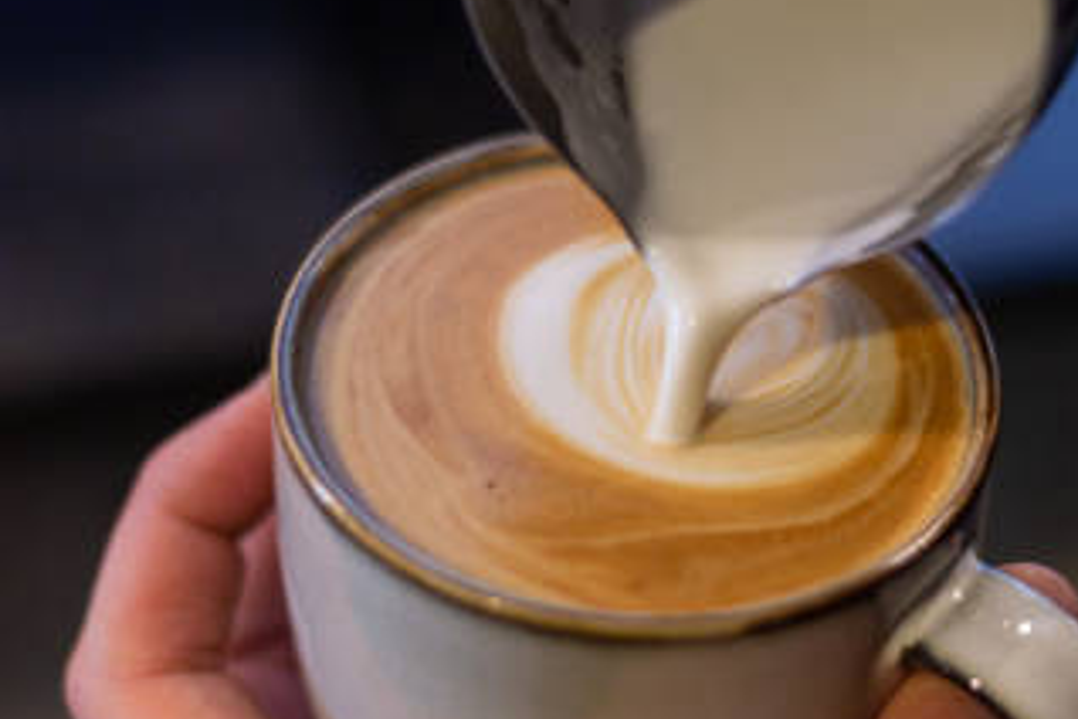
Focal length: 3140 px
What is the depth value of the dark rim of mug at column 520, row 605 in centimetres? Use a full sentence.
The dark rim of mug at column 520, row 605 appears at a camera distance of 38.3cm.
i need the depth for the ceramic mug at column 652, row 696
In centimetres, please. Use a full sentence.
The ceramic mug at column 652, row 696 lies at roughly 38.7cm from the camera.
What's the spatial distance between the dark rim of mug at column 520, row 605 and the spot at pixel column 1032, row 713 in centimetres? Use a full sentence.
Measured in 3D, the distance from the dark rim of mug at column 520, row 605 to the spot at pixel column 1032, row 713 is 6.7cm.
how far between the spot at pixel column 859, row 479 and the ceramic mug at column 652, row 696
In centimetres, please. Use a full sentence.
A string stretched from the spot at pixel column 859, row 479 to the ceramic mug at column 652, row 696 would measure 5.3cm.
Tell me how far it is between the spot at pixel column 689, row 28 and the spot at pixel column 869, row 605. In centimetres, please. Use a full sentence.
The segment joining the spot at pixel column 689, row 28 and the spot at pixel column 869, row 605 has a length of 7.6cm.
